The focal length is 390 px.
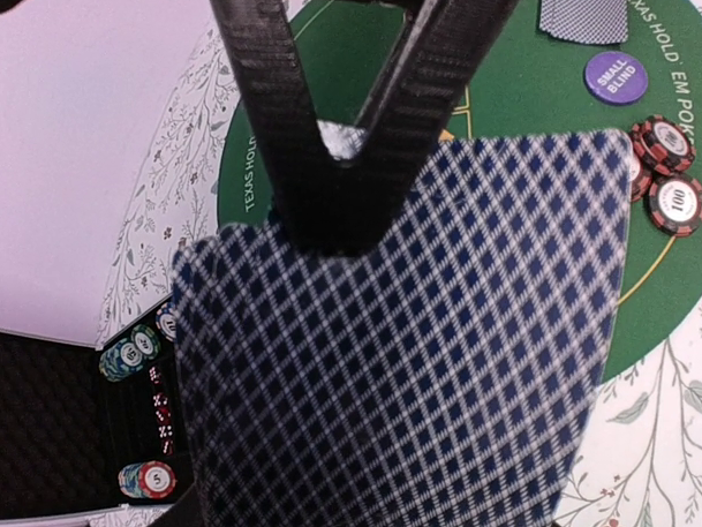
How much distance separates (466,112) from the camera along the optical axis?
268mm

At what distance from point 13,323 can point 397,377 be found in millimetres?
570

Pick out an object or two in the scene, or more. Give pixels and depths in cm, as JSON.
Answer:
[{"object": "deck", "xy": [427, 366], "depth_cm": 5.9}]

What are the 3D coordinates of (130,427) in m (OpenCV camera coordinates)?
(-0.253, 0.189, 0.378)

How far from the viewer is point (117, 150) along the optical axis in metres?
0.484

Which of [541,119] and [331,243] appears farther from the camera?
[541,119]

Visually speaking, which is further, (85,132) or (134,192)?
(134,192)

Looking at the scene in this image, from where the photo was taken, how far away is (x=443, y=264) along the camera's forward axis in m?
0.061

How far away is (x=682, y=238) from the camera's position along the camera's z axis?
176 mm

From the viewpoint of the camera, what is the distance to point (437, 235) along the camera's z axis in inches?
2.44

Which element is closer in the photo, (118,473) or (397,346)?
(397,346)

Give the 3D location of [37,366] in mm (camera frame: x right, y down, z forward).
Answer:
(-351, 116, 334)

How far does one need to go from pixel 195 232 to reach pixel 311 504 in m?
0.394

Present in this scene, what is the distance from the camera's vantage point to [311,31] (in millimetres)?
384

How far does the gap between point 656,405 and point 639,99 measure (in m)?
0.196

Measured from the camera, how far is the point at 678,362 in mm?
166

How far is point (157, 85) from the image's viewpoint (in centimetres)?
51.0

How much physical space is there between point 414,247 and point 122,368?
0.426 meters
